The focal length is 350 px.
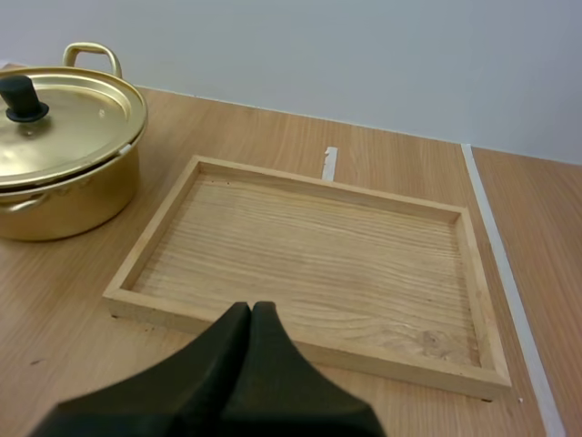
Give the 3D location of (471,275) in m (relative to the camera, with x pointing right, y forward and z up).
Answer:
(0.140, 0.275, -0.042)

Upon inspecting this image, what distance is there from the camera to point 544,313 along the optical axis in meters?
0.278

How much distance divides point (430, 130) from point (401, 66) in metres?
0.092

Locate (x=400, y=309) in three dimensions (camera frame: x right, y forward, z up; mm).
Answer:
(79, 259, -64)

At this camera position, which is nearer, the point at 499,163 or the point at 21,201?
the point at 21,201

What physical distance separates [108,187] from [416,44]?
331 mm

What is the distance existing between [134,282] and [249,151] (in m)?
0.194

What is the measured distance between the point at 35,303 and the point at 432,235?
31.4 cm

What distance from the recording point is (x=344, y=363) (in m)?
0.228

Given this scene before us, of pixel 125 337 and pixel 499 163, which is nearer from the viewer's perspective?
pixel 125 337

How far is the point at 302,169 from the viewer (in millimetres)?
374

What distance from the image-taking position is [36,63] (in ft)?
1.514

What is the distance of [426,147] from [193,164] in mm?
275

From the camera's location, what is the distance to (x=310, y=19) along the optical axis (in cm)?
36.9

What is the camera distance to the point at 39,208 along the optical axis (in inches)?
9.44

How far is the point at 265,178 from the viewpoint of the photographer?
329 millimetres

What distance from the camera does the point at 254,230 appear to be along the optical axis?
29.6cm

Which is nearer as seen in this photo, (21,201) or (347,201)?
(21,201)

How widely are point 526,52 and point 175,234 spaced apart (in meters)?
0.389

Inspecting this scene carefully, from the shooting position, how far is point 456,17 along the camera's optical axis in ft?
1.135

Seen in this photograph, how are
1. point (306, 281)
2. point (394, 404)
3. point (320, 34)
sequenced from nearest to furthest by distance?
1. point (394, 404)
2. point (306, 281)
3. point (320, 34)

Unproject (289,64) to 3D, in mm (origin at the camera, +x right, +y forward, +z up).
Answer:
(-4, 407, 183)

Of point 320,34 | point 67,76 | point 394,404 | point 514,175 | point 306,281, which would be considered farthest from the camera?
point 514,175
